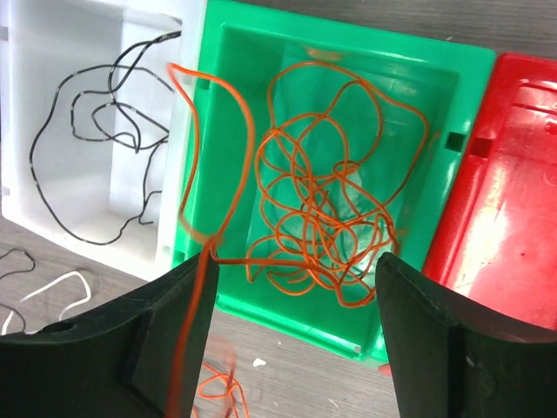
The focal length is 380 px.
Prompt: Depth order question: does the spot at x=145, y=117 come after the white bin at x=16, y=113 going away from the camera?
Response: Yes.

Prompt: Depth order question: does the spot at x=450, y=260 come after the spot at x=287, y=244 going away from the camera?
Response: No.

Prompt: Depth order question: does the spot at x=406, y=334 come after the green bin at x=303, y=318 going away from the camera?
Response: No.

